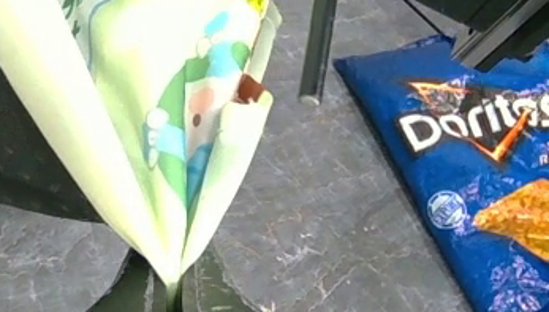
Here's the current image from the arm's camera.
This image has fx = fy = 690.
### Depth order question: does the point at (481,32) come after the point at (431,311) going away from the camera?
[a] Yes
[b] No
[b] No

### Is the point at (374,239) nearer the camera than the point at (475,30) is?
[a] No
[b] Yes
[a] No

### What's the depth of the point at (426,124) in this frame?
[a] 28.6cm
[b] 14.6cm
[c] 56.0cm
[c] 56.0cm

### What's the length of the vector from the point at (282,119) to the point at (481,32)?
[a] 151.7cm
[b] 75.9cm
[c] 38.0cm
[c] 38.0cm

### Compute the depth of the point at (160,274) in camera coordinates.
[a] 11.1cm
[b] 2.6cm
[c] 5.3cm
[a] 11.1cm

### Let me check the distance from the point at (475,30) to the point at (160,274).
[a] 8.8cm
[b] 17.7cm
[a] 8.8cm

